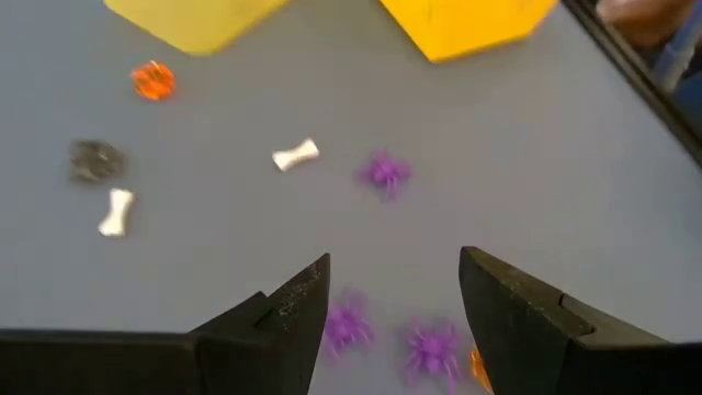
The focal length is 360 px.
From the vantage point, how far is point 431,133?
21.8 cm

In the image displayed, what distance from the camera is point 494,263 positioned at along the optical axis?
0.09 metres

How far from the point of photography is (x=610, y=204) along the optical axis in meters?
0.20

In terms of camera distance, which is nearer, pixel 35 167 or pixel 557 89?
pixel 35 167

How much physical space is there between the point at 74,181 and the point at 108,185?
0.02 metres

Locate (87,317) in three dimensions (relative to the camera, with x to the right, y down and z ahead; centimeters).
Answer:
(-11.9, 5.2, 15.6)

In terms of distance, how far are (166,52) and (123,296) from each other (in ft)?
0.56

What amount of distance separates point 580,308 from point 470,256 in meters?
0.03

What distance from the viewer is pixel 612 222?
0.630 feet

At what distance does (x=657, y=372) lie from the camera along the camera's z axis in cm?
4.4

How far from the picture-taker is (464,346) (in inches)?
6.13

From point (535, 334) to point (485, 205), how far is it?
13.3 cm

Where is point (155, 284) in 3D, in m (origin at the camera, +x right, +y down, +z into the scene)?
(-0.093, 0.039, 0.164)

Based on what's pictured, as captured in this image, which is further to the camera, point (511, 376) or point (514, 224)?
point (514, 224)

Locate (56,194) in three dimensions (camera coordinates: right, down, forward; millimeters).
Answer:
(-158, -3, 186)

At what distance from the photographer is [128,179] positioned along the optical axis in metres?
0.19

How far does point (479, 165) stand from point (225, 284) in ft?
0.50

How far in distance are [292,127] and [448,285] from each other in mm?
127

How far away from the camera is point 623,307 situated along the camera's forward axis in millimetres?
168

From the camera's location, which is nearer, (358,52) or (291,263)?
(291,263)

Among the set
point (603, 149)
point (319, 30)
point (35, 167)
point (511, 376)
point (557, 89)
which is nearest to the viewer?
point (511, 376)

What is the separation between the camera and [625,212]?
0.20 m

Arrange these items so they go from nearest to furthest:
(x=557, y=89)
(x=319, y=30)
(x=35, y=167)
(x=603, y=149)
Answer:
1. (x=35, y=167)
2. (x=603, y=149)
3. (x=557, y=89)
4. (x=319, y=30)
